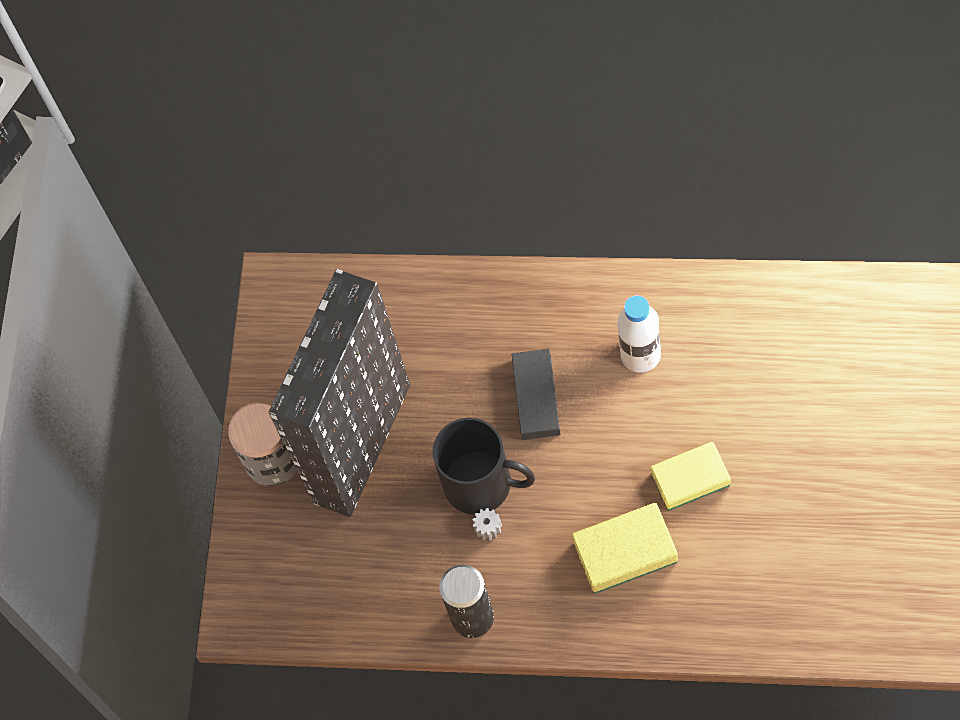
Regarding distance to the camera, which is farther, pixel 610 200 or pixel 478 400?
pixel 610 200

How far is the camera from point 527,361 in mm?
2861

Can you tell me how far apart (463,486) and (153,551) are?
67.8 cm

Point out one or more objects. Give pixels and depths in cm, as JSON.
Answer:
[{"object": "bottle", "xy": [639, 335], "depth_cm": 276.6}, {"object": "gear", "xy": [489, 520], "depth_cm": 278.7}]

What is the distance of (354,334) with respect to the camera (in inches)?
101.94

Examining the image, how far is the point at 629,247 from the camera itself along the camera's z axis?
367.9cm

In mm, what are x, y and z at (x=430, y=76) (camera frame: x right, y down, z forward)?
(-85, -487, 3846)

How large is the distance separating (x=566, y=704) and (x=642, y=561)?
715mm

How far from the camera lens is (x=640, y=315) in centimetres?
273.7

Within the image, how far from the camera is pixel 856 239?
364.5cm

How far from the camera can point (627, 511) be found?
2.79 meters

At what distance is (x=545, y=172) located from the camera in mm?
3750

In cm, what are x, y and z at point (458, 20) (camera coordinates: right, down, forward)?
(-3.7, -58.9, 388.5)

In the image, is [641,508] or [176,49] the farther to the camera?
[176,49]

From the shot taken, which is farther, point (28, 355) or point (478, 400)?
point (478, 400)

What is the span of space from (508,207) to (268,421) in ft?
3.49

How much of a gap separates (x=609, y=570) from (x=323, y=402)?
429mm

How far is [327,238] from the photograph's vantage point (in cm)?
374.1
